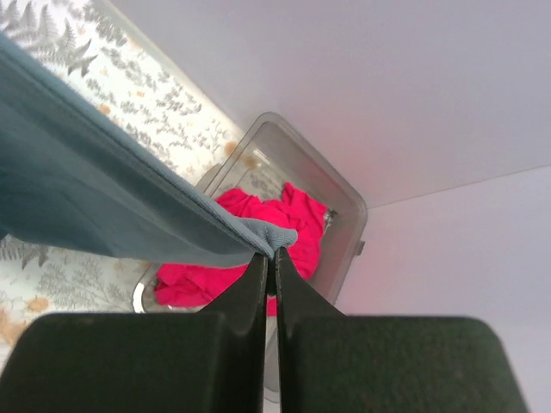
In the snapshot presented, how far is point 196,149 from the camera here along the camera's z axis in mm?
621

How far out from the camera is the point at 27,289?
44.2 cm

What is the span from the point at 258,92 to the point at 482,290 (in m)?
0.466

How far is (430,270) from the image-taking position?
509mm

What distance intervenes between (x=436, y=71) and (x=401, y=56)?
0.050m

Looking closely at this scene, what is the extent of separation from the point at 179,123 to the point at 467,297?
53.3 cm

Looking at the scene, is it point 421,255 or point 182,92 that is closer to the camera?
point 421,255

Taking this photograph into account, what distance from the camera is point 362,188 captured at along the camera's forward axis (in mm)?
686

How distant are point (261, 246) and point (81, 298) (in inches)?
17.59

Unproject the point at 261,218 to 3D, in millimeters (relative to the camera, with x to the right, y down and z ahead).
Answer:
(-27, 14, 627)

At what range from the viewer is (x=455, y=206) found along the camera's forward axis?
54.8 centimetres

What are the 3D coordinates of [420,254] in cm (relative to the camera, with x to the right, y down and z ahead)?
(23.3, 7.1, 54.2)

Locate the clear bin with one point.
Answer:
(344, 206)

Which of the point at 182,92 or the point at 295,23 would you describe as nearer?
the point at 295,23

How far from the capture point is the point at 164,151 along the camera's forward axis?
23.06 inches

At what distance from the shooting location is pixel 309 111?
1.929 feet

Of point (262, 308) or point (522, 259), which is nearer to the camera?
point (262, 308)

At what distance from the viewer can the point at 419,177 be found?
59.3 cm
